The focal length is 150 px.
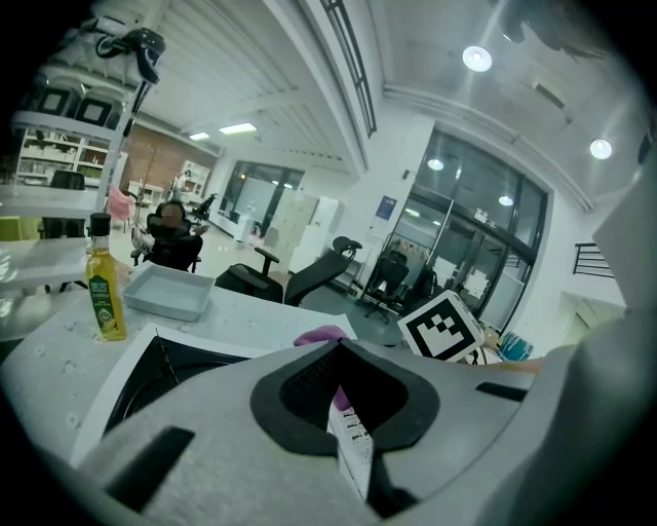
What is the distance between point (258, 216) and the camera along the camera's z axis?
4.17m

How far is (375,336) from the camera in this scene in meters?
2.01

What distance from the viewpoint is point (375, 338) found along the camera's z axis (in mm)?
1965

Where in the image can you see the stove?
(169, 360)

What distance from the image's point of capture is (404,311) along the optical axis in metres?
3.01

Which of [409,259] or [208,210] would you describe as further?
[208,210]

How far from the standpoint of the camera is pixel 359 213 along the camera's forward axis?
10.113ft

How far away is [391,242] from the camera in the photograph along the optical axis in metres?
2.99

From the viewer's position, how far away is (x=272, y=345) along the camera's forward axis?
12.08 inches

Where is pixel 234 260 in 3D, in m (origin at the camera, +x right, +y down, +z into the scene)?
(-2.011, -0.073, 2.801)

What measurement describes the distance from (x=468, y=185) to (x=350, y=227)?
2878 millimetres

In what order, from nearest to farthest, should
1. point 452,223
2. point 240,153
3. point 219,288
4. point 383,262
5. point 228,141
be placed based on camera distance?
point 219,288 < point 383,262 < point 452,223 < point 228,141 < point 240,153

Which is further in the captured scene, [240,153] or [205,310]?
[240,153]

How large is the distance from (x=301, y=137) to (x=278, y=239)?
2.21 metres

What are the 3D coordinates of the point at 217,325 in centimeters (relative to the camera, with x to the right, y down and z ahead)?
(-25.9, 13.4, 28.1)

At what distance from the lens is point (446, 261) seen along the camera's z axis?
9.305ft

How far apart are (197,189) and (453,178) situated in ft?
23.74

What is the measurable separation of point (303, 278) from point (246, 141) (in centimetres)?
473.8
